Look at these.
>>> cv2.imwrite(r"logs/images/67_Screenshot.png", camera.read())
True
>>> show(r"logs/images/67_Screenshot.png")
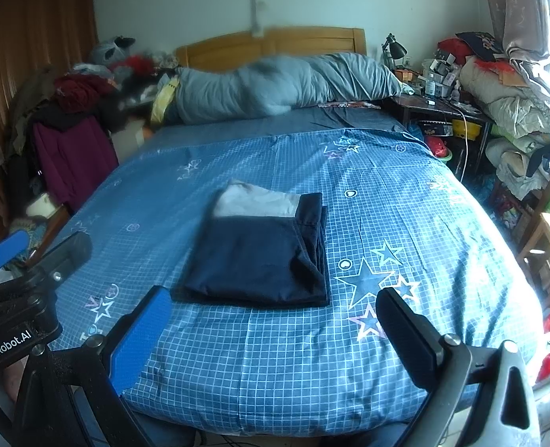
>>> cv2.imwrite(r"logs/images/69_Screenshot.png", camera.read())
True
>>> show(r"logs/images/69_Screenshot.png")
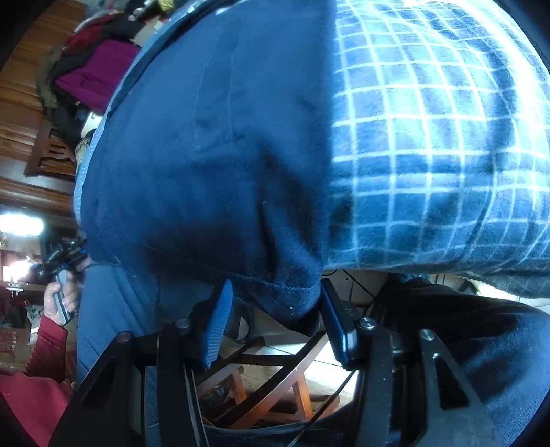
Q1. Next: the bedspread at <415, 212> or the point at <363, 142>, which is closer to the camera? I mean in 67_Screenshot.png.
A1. The bedspread at <415, 212>, by the look of it.

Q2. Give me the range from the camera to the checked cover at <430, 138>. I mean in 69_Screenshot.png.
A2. It's about 6.0 cm away.

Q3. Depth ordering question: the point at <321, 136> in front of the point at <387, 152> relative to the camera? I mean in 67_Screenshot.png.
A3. no

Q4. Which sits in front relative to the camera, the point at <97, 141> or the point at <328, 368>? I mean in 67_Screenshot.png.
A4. The point at <328, 368>, by the look of it.

